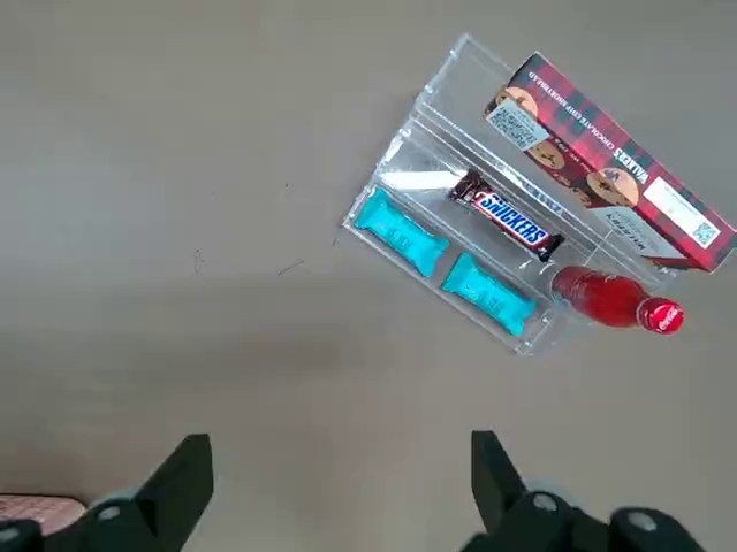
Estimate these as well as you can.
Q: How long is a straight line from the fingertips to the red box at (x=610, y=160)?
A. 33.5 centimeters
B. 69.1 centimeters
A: A
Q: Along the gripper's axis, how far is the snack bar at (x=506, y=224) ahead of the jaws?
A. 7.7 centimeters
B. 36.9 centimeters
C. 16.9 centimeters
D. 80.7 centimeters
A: B
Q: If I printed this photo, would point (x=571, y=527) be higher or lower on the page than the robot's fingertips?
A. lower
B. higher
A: A
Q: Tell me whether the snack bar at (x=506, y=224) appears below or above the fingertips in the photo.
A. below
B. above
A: B
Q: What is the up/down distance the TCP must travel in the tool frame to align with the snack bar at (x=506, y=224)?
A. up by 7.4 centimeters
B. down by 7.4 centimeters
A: A
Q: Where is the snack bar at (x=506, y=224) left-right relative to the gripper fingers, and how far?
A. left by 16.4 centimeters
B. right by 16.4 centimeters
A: B
